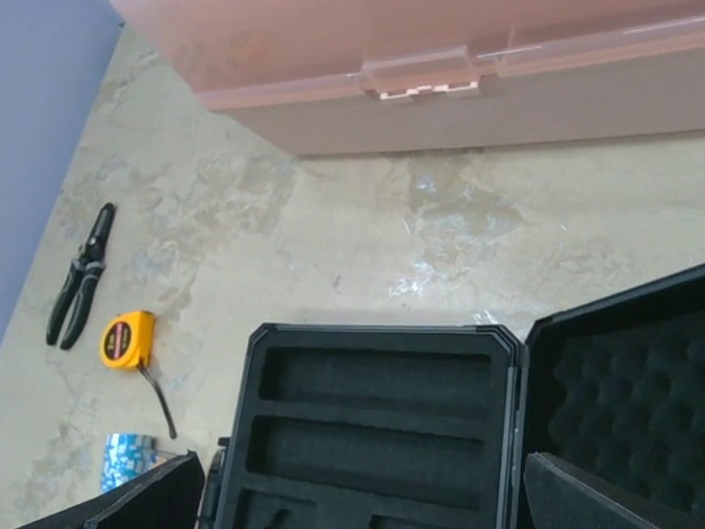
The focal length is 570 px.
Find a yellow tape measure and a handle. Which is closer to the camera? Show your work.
Yellow tape measure: at (128, 332), depth ≈ 56.1 cm
Handle: at (71, 285), depth ≈ 65.3 cm
Depths: 56.1 < 65.3
Answer: yellow tape measure
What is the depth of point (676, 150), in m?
0.374
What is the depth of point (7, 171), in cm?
70.5
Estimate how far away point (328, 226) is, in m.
0.501
